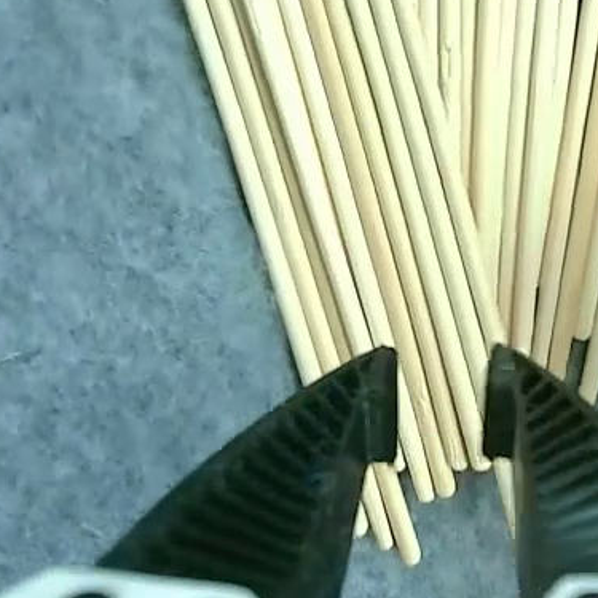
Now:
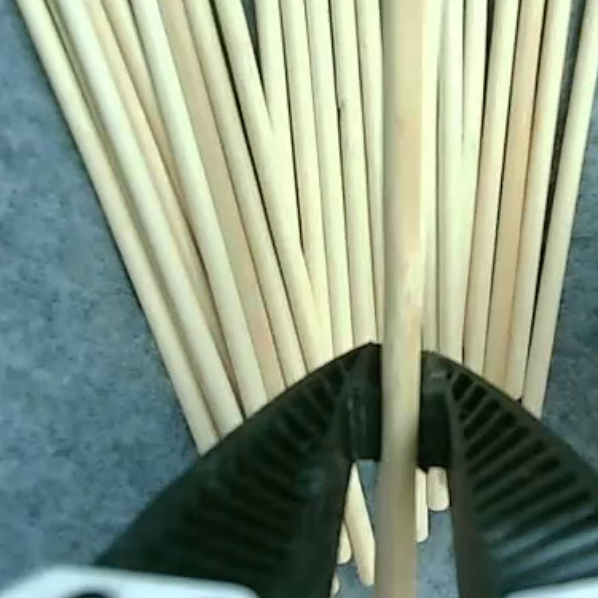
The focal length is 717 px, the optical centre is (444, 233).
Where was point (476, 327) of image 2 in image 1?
[551, 270]
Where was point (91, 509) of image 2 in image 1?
[191, 408]
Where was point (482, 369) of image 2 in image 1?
[555, 308]
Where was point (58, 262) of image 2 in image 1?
[180, 176]
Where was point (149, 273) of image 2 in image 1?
[262, 194]
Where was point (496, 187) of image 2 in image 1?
[579, 139]
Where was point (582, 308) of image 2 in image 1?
out of view
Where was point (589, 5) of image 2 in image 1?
out of view
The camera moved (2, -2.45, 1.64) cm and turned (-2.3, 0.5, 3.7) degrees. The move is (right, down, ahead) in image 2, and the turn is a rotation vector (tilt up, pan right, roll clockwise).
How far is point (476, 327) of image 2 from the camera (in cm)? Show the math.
Same point in image 1: (551, 270)
Lens distortion: small
Without the rotation = (551, 270) rotated by (2.3, -0.5, -3.7) degrees = (546, 234)
Parallax in y = 234 - 327 = -93 px
Pixels from centre = 234 - 233 = 1 px
Depth = (focal length * move down - pixels from centre * move ahead) / parallax = (717 * (-2.45) - 1 * 1.64) / (-93) = (-1756.65 - 1.64) / (-93) = -1758.29 / (-93) = 18.9 cm
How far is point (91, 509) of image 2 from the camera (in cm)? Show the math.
Same point in image 1: (191, 408)
Lens distortion: small
Without the rotation = (191, 408) rotated by (2.3, -0.5, -3.7) degrees = (197, 394)
Parallax in y = 394 - 509 = -115 px
Pixels from centre = 394 - 233 = 161 px
Depth = (focal length * move down - pixels from centre * move ahead) / parallax = (717 * (-2.45) - 161 * 1.64) / (-115) = (-1756.65 - 264.04) / (-115) = -2020.69 / (-115) = 17.6 cm
